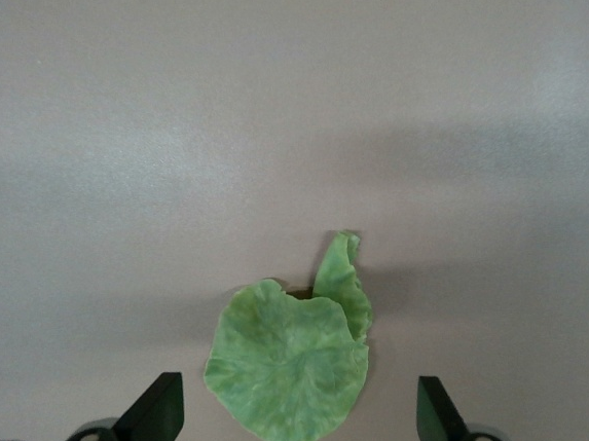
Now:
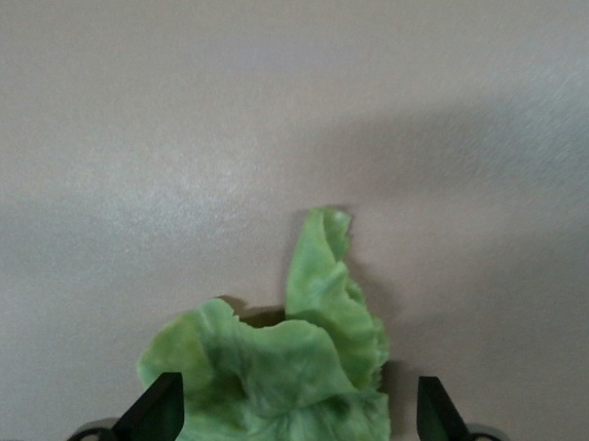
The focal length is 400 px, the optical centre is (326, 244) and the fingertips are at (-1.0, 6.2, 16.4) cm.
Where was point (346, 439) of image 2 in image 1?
[340, 371]
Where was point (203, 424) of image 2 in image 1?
[249, 356]
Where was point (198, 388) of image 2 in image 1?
[253, 333]
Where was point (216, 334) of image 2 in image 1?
[267, 301]
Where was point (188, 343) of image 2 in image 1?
[250, 305]
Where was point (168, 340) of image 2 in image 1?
[238, 302]
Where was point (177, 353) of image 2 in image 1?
[243, 310]
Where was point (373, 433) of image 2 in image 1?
[357, 369]
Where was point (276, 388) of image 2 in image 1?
[304, 336]
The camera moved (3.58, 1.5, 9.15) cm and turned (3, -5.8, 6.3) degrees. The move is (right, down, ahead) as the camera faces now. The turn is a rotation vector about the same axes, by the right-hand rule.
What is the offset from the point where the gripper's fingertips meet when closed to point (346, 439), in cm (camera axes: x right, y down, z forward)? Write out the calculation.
Same point in image 1: (340, 371)
Lens distortion: small
Corrected for the turn = (340, 371) rotated by (-3, 5.8, -6.3) degrees = (397, 391)
Disparity in x = 397 - 346 = 51 px
Pixels from centre = 397 - 326 = 71 px
Depth = (focal length * move right - pixels from centre * move ahead) / disparity = (400 * 3.58 - 71 * 9.15) / 51 = (1432 - 649.65) / 51 = 782.35 / 51 = 15.3 cm
Right of the camera = (x - centre x) * depth / focal length = (346 - 326) * 15.3 / 400 = 0.8 cm
Down from the camera = (y - centre y) * depth / focal length = (439 - 244) * 15.3 / 400 = 7.5 cm
From the fingertips = (right, down, depth) - fingertips = (0.8, 7.5, 15.3) - (-1.0, 6.2, 16.4) = (1.8, 1.3, -1.1) cm
Between the fingers? maybe
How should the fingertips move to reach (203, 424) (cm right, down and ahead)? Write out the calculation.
Same point in image 1: (249, 356)
Lens distortion: small
Corrected for the turn = (249, 356) rotated by (-3, 5.8, -6.3) degrees = (303, 383)
Disparity in x = 303 - 203 = 100 px
Pixels from centre = 303 - 326 = -23 px
Depth = (focal length * move right - pixels from centre * move ahead) / disparity = (400 * 3.58 - (-23) * 9.15) / 100 = (1432 - (-210.45)) / 100 = 1642.45 / 100 = 16.4 cm
Right of the camera = (x - centre x) * depth / focal length = (203 - 326) * 16.4 / 400 = -5.0 cm
Down from the camera = (y - centre y) * depth / focal length = (424 - 244) * 16.4 / 400 = 7.4 cm
From the fingertips = (right, down, depth) - fingertips = (-5.0, 7.4, 16.4) - (-1.0, 6.2, 16.4) = (-4.0, 1.2, 0.0) cm
Between the fingers? maybe
